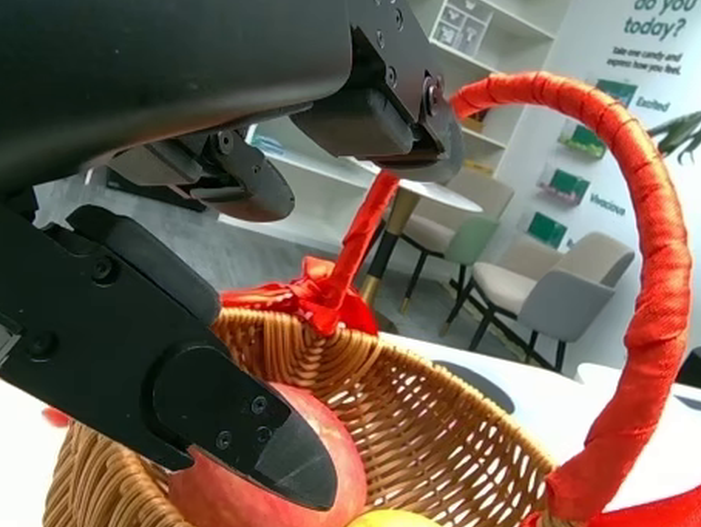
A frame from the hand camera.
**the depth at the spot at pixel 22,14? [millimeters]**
56 millimeters

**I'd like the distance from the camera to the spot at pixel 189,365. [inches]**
3.8 inches

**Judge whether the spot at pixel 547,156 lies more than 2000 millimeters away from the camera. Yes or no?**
yes

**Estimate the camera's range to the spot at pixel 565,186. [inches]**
137.2 inches

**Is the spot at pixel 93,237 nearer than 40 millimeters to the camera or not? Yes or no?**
no

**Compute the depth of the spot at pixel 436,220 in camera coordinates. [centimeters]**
303.3 centimeters

